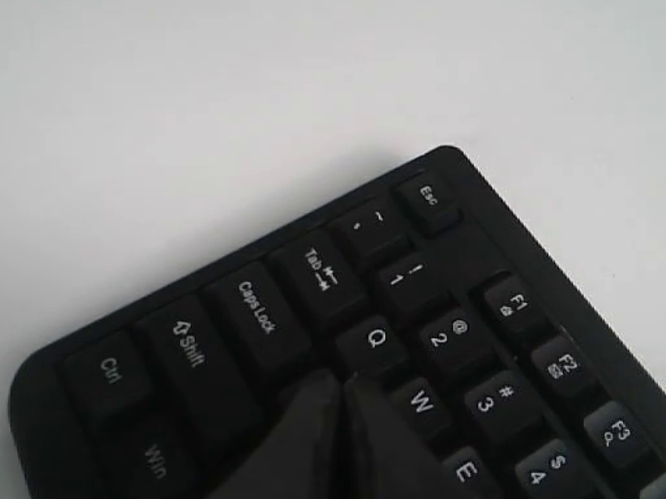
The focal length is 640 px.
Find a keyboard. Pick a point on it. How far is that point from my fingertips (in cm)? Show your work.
Where the fingertips would meet: pixel (340, 457), depth: about 12.0 cm
Keyboard: pixel (413, 282), depth: about 16.7 cm
Forward = object depth - fingertip depth = 16.7 - 12.0 = 4.7 cm
Right of the fingertips: about 2.0 cm
Down from the fingertips: about -3.2 cm
Distance = sqrt(forward^2 + right^2 + down^2) = sqrt(4.7^2 + 2.0^2 + (-3.2)^2) = 6.0 cm
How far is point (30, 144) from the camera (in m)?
0.204
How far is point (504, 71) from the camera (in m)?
0.231
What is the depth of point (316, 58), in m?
0.227
